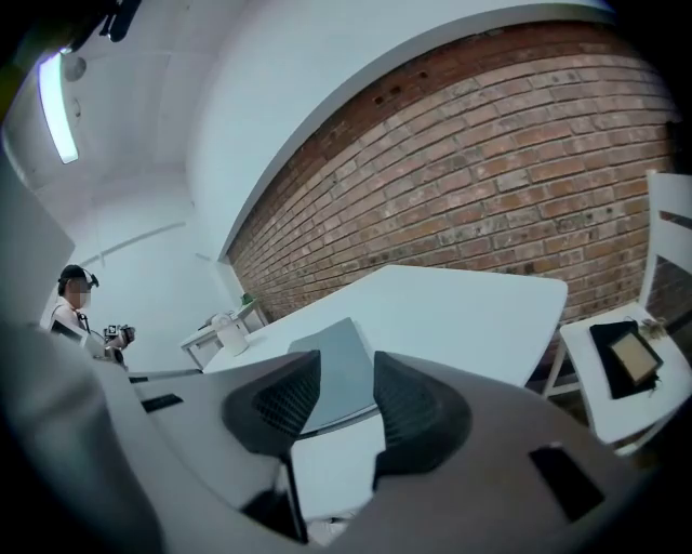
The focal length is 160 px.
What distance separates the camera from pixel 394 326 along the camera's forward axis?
0.271 metres

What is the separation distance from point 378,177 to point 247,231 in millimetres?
1267

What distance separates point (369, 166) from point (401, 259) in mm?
397

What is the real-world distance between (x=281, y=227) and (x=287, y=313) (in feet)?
2.682

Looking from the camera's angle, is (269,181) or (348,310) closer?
(348,310)

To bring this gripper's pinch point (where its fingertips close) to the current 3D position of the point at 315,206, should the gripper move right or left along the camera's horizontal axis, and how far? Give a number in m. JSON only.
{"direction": "left", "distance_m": 0.149}

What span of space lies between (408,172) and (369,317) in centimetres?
51.2

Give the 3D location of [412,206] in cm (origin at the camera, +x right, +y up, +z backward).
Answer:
(24.5, 24.2, -54.6)

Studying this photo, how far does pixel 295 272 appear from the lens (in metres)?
1.105

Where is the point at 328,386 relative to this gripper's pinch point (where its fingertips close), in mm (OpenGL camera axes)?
(-16, -97, -81)

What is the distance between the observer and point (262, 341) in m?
0.456

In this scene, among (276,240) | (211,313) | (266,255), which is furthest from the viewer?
(211,313)

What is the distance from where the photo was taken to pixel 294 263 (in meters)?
1.075

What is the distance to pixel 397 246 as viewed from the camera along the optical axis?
25.17 inches

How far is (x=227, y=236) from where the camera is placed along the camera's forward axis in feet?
4.236

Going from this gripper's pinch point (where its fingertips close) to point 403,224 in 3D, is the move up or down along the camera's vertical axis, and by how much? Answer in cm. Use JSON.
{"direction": "up", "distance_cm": 23.7}

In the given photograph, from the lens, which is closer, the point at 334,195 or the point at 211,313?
the point at 334,195

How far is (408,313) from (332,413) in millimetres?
210

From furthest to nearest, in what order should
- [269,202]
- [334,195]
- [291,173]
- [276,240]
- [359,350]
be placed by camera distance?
[276,240], [269,202], [291,173], [334,195], [359,350]

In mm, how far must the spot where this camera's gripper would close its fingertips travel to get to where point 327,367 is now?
153

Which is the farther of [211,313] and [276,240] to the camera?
[211,313]

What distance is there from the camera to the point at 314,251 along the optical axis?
92.5 centimetres

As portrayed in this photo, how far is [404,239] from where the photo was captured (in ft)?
2.008

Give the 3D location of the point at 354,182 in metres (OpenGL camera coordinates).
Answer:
(0.036, 0.379, -0.633)

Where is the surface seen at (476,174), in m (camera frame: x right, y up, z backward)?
(0.416, 0.310, -0.388)

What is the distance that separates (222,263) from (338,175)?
205.7 centimetres

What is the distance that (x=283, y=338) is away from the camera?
0.421 m
